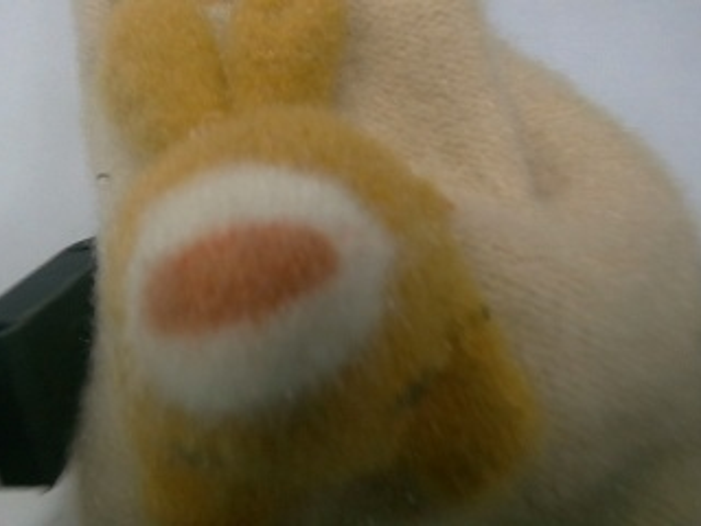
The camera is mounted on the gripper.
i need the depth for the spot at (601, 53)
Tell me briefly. Looks like 12.1 cm.
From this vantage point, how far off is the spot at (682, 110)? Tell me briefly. Close to 11.8 cm.
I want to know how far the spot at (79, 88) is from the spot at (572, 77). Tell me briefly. roughly 12.1 cm
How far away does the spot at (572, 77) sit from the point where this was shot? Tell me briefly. Maybe 11.8 cm.
